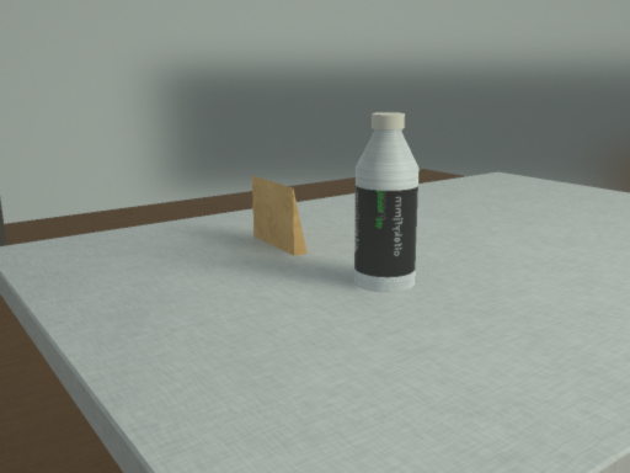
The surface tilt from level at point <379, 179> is 90 deg.
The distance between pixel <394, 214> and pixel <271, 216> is 211 millimetres.
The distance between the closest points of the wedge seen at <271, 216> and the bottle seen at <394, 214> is 98 millimetres.
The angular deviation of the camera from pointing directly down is 75 deg.
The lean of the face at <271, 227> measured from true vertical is 0 deg.
